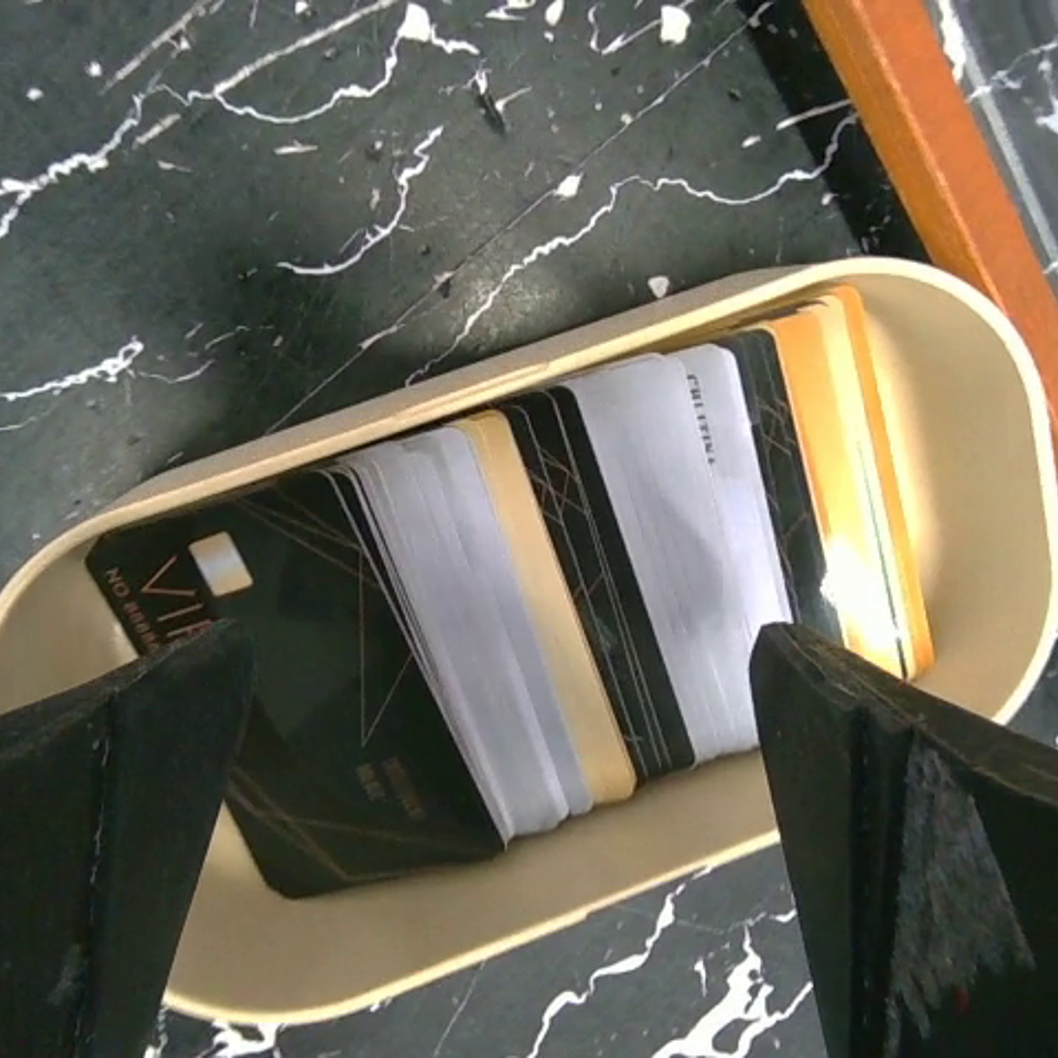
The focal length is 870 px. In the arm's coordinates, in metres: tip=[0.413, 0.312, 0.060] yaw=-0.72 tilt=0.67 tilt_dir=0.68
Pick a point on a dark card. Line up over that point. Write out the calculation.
Dark card: pixel (353, 792)
Where the gripper would land: (491, 607)
Error right in the image ≈ -0.027 m
Error up in the image ≈ -0.040 m
Image right, in the arm's axes = (cos(yaw), sin(yaw)) = (cos(-0.72), sin(-0.72)) = (0.752, -0.659)
Image up, in the arm's axes = (-sin(yaw), cos(yaw)) = (0.659, 0.752)
Move = error right · image right + error up · image up = -0.027 · (0.752, -0.659) + (-0.040) · (0.659, 0.752) = (-0.047, -0.012) m
Target = tip + move = (0.413, 0.312) + (-0.047, -0.012) = (0.366, 0.300) m
Length of the move = √((-0.047)² + (-0.012)²) = 0.049 m
Lined up before moving (within 0.02 m)? 0.049 ≥ 0.02, so no
